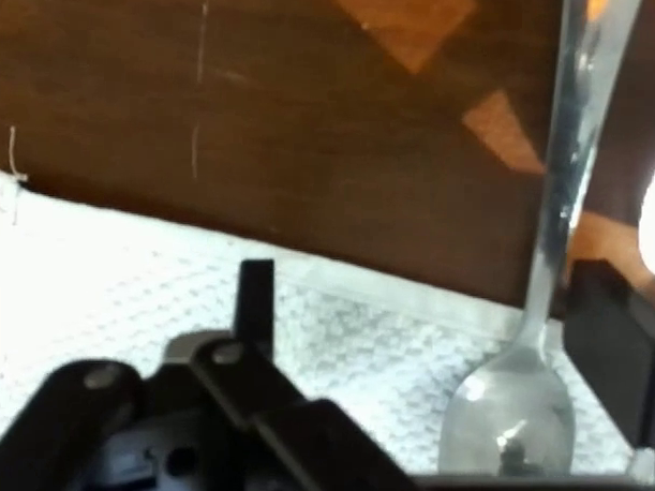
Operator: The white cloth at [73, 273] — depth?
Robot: Approx. 18.3cm
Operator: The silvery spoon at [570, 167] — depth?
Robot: Approx. 16.1cm
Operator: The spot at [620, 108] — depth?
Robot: Approx. 15.6cm
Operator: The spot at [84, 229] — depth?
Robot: Approx. 17.7cm
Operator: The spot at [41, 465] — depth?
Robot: Approx. 9.5cm
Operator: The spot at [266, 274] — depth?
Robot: Approx. 15.1cm
